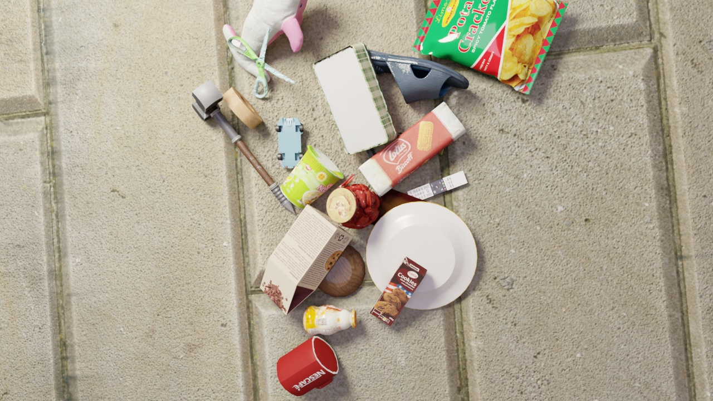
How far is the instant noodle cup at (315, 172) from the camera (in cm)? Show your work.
Edge pixels: (328, 158), (288, 199)
Real span parallel to the image plane ~ 12.1 cm
Span in pixels = sqrt((328 - 288)**2 + (199 - 158)**2) = 57 px
Focal length ~ 510 px
Distance = focal length * real span / span in pixels = 510 * 12.1 / 57 = 108.3 cm
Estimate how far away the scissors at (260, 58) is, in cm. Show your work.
Edge pixels: (233, 35), (262, 98)
Real span parallel to the image plane ~ 14.6 cm
Span in pixels = sqrt((262 - 233)**2 + (98 - 35)**2) = 69 px
Distance = focal length * real span / span in pixels = 510 * 14.6 / 69 = 107.9 cm
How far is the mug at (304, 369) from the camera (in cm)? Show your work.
Edge pixels: (282, 385), (334, 351)
Real span parallel to the image plane ~ 13.0 cm
Span in pixels = sqrt((334 - 282)**2 + (385 - 351)**2) = 62 px
Distance = focal length * real span / span in pixels = 510 * 13.0 / 62 = 106.9 cm
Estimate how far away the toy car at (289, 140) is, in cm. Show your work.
Edge pixels: (289, 117), (289, 169)
Real span parallel to the image plane ~ 11.1 cm
Span in pixels = 169 - 117 = 52 px
Distance = focal length * real span / span in pixels = 510 * 11.1 / 52 = 108.9 cm
